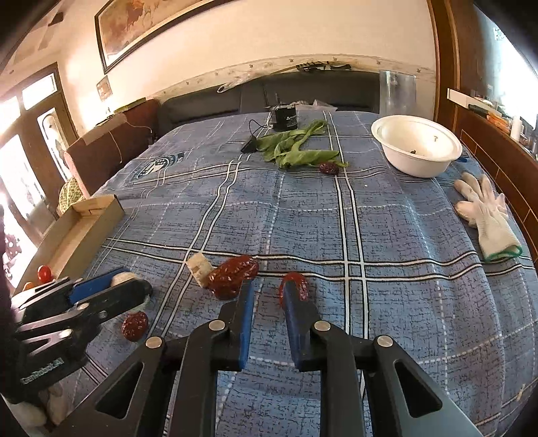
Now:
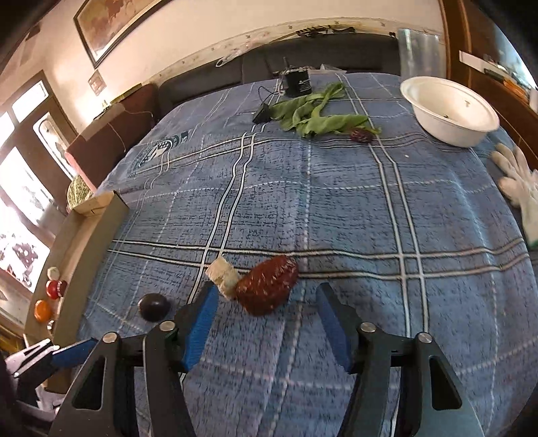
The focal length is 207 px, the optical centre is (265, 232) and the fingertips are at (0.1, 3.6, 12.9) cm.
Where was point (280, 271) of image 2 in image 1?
[243, 265]
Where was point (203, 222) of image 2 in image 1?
[188, 229]
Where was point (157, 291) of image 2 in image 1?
[143, 280]
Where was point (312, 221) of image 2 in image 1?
[274, 233]
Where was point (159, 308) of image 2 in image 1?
[143, 291]
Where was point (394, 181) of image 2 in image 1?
[349, 206]
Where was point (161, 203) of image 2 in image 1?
[154, 212]
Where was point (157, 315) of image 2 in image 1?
[141, 297]
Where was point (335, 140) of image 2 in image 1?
[307, 171]
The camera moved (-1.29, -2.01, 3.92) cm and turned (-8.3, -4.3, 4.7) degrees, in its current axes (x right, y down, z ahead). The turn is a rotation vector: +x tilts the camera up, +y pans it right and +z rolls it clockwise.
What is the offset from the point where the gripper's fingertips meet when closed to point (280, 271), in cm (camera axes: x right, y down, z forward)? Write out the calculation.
Match in image 1: (243, 265)
Lens distortion: small
Without the rotation = (243, 265) rotated by (8.3, 4.3, -4.7) degrees = (260, 236)
Disparity in y = 236 - 271 = -35 px
Pixels from centre = 236 - 232 = 4 px
Depth = (focal length × move down - pixels from centre × move ahead) / disparity = (207 × (-2.01) - 4 × 3.92) / (-35) = (-416.07 - 15.68) / (-35) = -431.75 / (-35) = 12.3 cm
Right of the camera = (x - centre x) × depth / focal length = (280 - 265) × 12.3 / 207 = 0.9 cm
Down from the camera = (y - centre y) × depth / focal length = (271 - 232) × 12.3 / 207 = 2.3 cm
Offset = (right, down, depth) - fingertips = (0.9, 2.3, 12.3) - (0.1, 3.6, 12.9) = (0.8, -1.3, -0.6) cm
If I closed now, would that point be between the fingertips? maybe
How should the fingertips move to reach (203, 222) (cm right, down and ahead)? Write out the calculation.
Match in image 1: (188, 229)
Lens distortion: small
Without the rotation = (188, 229) rotated by (8.3, 4.3, -4.7) degrees = (203, 205)
Disparity in y = 205 - 222 = -17 px
Pixels from centre = 205 - 232 = -27 px
Depth = (focal length × move down - pixels from centre × move ahead) / disparity = (207 × (-2.01) - (-27) × 3.92) / (-17) = (-416.07 - (-105.84)) / (-17) = -310.23 / (-17) = 18.2 cm
Right of the camera ≈ -5.7 cm
Down from the camera ≈ -0.9 cm
Offset = (right, down, depth) - fingertips = (-5.7, -0.9, 18.2) - (0.1, 3.6, 12.9) = (-5.8, -4.5, 5.3) cm
If I closed now, would that point be between the fingertips? no
